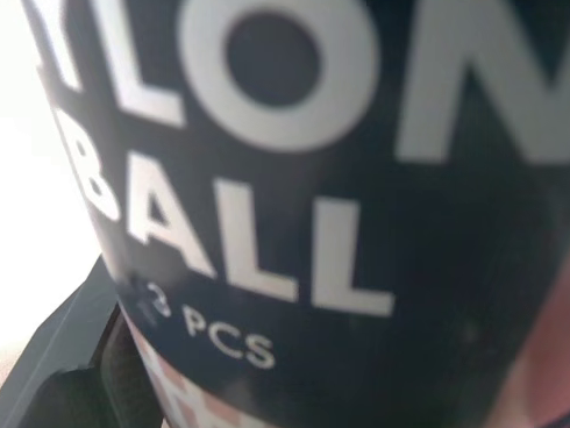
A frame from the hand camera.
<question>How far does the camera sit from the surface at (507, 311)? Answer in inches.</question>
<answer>Close to 1.6 inches.</answer>
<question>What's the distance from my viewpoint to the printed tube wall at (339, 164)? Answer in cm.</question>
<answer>3.5 centimetres from the camera.</answer>
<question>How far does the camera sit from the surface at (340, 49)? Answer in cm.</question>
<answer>That's 3.1 centimetres.</answer>
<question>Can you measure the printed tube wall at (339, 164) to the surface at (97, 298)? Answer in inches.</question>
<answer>Best guess: 1.8 inches.</answer>
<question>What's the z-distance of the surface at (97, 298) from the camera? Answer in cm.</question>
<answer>About 6.4 centimetres from the camera.</answer>
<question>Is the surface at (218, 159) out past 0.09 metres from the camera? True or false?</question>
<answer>False</answer>
